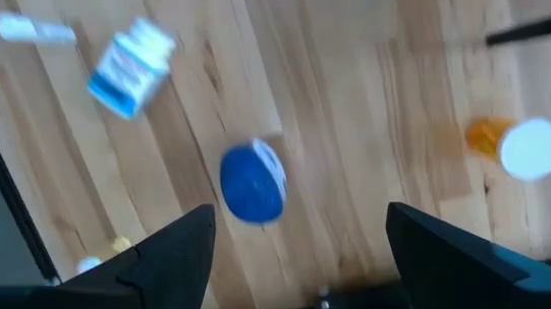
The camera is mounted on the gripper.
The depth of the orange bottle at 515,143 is 25.0 centimeters.
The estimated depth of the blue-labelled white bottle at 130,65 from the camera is 29.6 centimeters.
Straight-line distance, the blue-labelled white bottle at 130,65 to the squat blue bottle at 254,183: 15.9 centimeters.
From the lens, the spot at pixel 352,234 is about 35.2 centimeters away.
